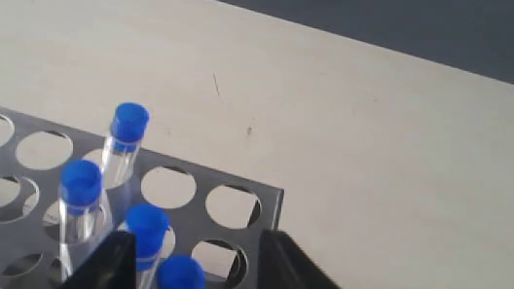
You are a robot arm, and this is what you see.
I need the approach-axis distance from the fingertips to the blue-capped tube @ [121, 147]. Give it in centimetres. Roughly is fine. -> 5
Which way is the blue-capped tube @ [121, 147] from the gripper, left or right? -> left
